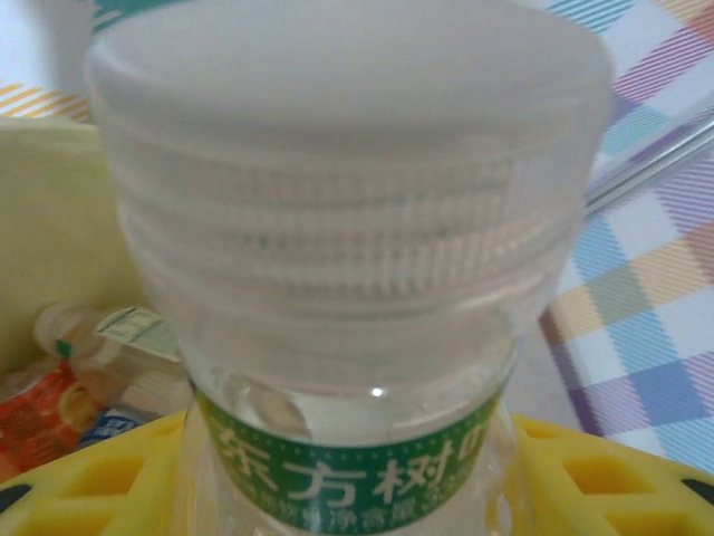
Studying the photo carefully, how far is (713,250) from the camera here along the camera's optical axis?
654 mm

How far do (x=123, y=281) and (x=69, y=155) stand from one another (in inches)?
5.45

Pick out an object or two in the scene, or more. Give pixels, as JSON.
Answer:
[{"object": "clear plastic bottle", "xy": [357, 223]}]

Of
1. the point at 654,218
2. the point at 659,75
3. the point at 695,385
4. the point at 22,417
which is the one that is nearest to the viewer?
the point at 22,417

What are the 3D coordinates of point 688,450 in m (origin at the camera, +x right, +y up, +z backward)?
(0.526, -0.281, -0.674)

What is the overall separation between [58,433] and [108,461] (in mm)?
285

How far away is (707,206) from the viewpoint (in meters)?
0.660

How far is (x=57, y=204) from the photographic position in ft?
0.769

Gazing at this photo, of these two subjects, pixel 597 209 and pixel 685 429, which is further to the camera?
pixel 597 209

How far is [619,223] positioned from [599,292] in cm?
12.6

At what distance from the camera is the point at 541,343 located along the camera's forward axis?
0.792 meters

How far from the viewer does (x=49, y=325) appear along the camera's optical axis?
314mm

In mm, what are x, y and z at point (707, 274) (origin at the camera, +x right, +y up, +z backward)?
(543, -7, -659)

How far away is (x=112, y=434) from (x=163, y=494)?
0.257 metres

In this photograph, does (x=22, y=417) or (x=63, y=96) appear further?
(x=63, y=96)

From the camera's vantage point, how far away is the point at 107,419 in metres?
0.292

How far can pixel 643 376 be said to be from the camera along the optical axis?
730 millimetres

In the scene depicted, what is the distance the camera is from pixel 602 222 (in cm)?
78.8
